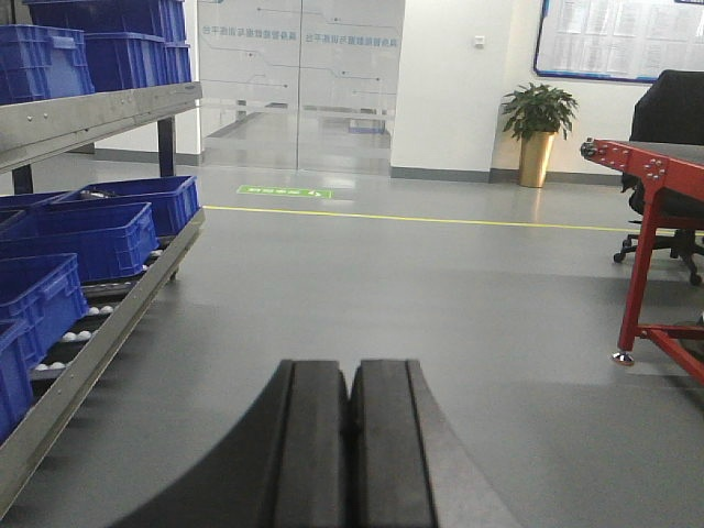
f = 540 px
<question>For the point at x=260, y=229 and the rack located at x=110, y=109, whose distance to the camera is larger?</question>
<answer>point at x=260, y=229</answer>
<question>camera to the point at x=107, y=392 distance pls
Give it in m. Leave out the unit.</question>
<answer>1.66</answer>
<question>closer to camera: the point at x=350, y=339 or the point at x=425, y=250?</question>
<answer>point at x=350, y=339</answer>
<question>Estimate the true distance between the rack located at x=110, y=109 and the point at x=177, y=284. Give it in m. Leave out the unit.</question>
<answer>1.30</answer>
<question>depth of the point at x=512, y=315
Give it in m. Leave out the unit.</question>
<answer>2.38</answer>
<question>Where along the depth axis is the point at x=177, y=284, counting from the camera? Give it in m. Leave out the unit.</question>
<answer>2.48</answer>
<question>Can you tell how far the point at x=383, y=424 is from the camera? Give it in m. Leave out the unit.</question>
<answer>0.09</answer>
